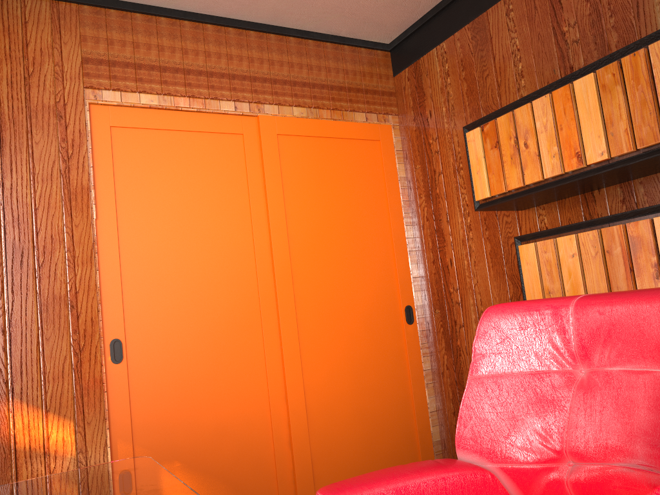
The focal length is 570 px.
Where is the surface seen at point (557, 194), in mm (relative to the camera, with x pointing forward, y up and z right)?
(2357, 217, 940)

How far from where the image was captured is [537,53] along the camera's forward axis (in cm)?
258

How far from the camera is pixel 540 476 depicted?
1.17m

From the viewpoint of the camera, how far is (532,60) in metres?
2.60

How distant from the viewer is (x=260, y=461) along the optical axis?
280cm

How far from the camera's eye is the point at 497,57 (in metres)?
2.78

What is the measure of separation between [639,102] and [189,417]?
224cm

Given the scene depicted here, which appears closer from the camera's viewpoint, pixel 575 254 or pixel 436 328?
pixel 575 254

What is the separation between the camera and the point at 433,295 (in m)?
3.28

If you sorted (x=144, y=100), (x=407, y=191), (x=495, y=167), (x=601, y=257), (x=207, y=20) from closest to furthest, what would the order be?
(x=601, y=257) < (x=495, y=167) < (x=144, y=100) < (x=207, y=20) < (x=407, y=191)

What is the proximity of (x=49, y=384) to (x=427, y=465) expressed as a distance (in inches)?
71.9

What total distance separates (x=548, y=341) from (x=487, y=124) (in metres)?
1.41

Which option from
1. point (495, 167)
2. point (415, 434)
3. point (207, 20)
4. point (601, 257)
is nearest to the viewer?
point (601, 257)

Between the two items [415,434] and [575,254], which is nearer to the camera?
[575,254]

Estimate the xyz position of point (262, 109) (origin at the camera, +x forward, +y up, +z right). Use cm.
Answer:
(306, 74, -36)

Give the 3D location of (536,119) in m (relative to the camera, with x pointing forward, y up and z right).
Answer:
(2.21, 0.49, 0.80)

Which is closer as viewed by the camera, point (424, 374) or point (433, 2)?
point (433, 2)

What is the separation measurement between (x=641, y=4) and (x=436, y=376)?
6.84ft

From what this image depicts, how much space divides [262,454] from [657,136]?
218 centimetres

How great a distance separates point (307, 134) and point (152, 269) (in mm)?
1130

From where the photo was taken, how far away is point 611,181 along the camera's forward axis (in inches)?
86.0

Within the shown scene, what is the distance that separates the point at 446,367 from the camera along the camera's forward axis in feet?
10.5

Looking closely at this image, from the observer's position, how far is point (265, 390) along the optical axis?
2.87m
